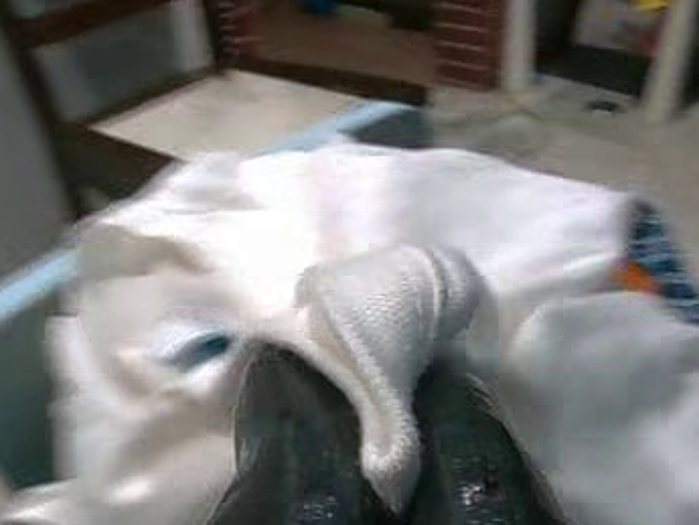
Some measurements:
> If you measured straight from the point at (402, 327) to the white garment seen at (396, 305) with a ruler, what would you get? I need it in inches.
Somewhere around 0.1 inches.
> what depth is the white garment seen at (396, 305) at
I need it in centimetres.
I'd say 8.0 centimetres.
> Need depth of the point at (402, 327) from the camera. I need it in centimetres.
Roughly 7.9 centimetres.
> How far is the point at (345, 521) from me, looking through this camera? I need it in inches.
Estimated at 2.4 inches.
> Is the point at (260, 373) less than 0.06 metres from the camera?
nope
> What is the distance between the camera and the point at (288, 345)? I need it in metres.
0.078 metres from the camera.
